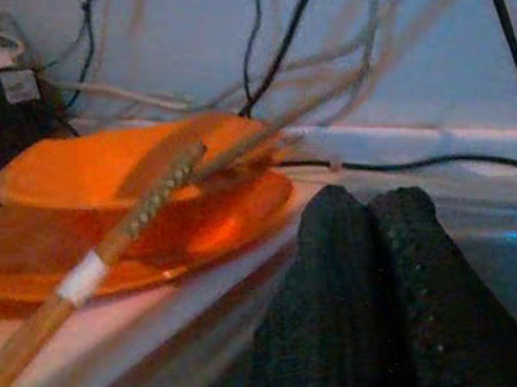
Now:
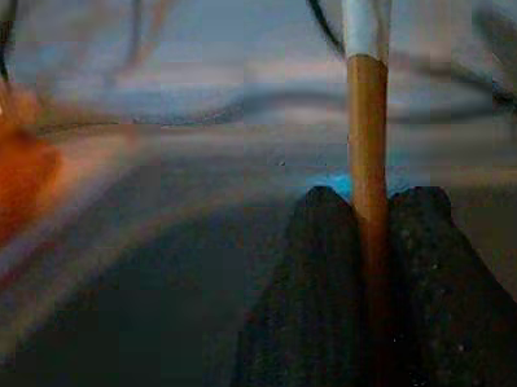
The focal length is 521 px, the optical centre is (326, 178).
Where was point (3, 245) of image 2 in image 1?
[256, 248]
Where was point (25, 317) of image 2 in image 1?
hidden
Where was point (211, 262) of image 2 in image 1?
hidden
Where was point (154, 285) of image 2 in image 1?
hidden
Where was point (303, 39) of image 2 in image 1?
[500, 109]
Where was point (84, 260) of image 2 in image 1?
hidden
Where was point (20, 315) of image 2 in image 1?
hidden
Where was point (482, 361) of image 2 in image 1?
on the gripper
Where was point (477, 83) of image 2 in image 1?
out of view
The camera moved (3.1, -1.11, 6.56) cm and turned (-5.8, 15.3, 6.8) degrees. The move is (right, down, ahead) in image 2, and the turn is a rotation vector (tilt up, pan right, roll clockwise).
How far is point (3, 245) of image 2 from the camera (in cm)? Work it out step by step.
Match in image 1: (256, 248)
Lens distortion: small
With the camera's turn undone = (256, 248) rotated by (5.8, -15.3, -6.8) degrees = (114, 215)
Parallax in x = 114 - 3 = 111 px
Pixels from centre = 114 - 326 = -212 px
Depth = (focal length * move right - pixels from centre * move ahead) / parallax = (521 * 3.1 - (-212) * 6.56) / 111 = (1615.1 - (-1390.72)) / 111 = 3005.82 / 111 = 27.1 cm
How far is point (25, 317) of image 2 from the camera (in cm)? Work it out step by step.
Match in image 1: hidden, so can't triangulate
Depth by eye: about 21.8 cm
